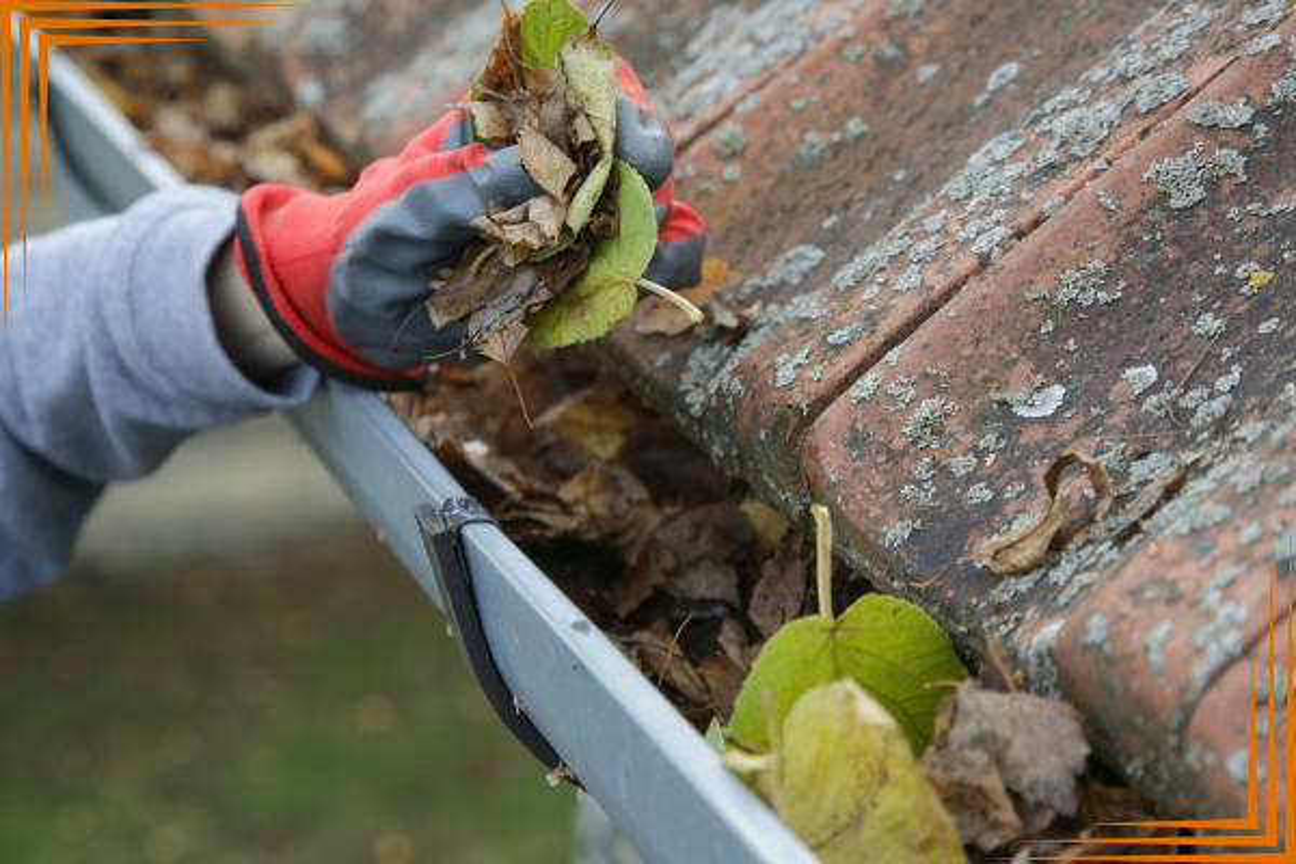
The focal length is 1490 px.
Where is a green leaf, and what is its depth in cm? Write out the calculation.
Pixel: (858, 655)
Edge pixels: (744, 683), (953, 651)
Size in pixels = sqrt((953 - 744)**2 + (683 - 651)**2) = 211 px
Real size ~ 6.3 cm
Depth = focal length * real size / size in pixels = 1490 * 6.3 / 211 = 44.5 cm
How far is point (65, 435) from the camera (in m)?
0.673
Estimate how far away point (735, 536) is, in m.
0.602
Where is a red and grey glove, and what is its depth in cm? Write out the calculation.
Pixel: (417, 238)
Edge pixels: (258, 294), (672, 160)
Size in pixels = sqrt((672 - 258)**2 + (294 - 160)**2) = 435 px
Real size ~ 16.1 cm
Depth = focal length * real size / size in pixels = 1490 * 16.1 / 435 = 55.1 cm
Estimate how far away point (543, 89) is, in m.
0.508
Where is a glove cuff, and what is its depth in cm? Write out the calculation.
Pixel: (303, 284)
Edge pixels: (249, 191), (366, 387)
Size in pixels = sqrt((366 - 249)**2 + (387 - 191)**2) = 228 px
Real size ~ 9.1 cm
Depth = focal length * real size / size in pixels = 1490 * 9.1 / 228 = 59.5 cm
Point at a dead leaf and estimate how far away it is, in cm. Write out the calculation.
Pixel: (1046, 525)
Edge pixels: (919, 588), (1109, 478)
Size in pixels = sqrt((1109 - 919)**2 + (588 - 478)**2) = 220 px
Real size ~ 6.7 cm
Depth = focal length * real size / size in pixels = 1490 * 6.7 / 220 = 45.4 cm
